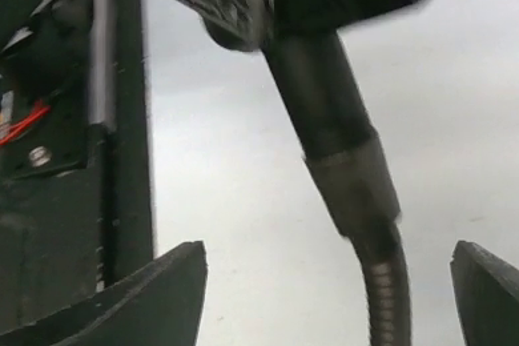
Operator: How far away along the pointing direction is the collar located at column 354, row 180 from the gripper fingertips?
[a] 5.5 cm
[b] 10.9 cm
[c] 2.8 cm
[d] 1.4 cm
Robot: [d]
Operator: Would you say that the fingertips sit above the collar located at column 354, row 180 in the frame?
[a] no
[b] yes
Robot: [a]
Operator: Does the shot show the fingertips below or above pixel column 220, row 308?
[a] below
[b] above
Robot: [b]
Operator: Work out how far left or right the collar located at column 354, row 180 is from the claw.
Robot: Right 0.7 cm.
